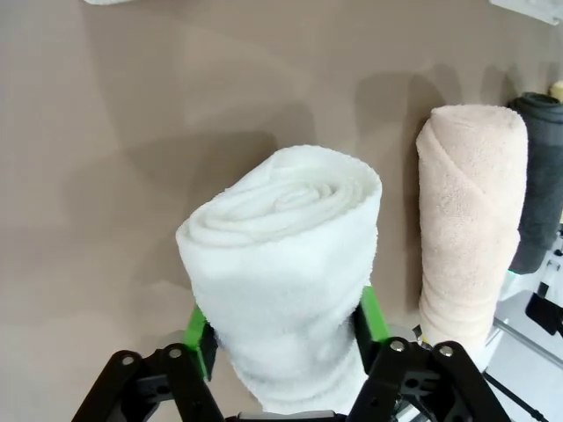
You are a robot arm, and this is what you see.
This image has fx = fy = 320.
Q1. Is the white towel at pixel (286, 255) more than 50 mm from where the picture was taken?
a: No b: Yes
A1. b

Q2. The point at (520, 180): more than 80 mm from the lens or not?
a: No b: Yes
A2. b

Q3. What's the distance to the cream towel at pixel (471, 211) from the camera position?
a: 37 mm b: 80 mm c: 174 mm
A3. c

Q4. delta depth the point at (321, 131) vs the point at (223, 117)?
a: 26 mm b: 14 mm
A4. a

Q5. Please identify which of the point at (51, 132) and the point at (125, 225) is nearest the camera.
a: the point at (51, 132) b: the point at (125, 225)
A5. a

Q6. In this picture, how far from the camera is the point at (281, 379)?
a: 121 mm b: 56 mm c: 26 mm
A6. a

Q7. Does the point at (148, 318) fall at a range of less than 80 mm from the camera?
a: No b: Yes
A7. a

